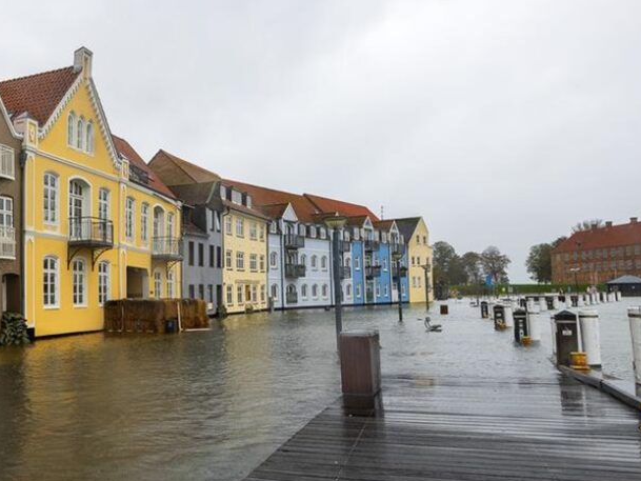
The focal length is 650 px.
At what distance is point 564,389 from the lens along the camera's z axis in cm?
1051

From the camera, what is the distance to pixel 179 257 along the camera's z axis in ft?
121

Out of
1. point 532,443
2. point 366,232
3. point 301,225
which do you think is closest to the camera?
point 532,443

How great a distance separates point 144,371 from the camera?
14.3 m

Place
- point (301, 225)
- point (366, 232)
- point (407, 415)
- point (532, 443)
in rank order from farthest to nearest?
1. point (366, 232)
2. point (301, 225)
3. point (407, 415)
4. point (532, 443)

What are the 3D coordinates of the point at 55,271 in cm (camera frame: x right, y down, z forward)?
(-1107, 126, 2571)

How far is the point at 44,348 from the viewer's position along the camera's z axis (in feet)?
66.0

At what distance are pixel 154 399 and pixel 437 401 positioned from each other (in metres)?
4.45

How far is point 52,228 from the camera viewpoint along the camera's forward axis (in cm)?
2557

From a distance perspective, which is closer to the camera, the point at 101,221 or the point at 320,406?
the point at 320,406

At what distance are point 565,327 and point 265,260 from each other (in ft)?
146

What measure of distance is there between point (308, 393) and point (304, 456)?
197 inches

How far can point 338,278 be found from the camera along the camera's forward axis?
47.0ft

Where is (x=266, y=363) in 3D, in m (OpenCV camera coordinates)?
(-1.36, 3.08, 16.10)

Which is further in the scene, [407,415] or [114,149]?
[114,149]

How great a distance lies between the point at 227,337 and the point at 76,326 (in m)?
6.97

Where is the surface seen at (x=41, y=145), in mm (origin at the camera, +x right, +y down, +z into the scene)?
(-11231, -3863, 24860)

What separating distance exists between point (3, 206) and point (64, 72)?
27.0 ft

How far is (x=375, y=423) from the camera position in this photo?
7671 mm

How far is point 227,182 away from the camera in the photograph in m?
59.0

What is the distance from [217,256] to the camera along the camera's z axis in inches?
1869

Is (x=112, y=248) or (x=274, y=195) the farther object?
(x=274, y=195)

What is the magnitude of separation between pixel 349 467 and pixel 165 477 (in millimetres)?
1689
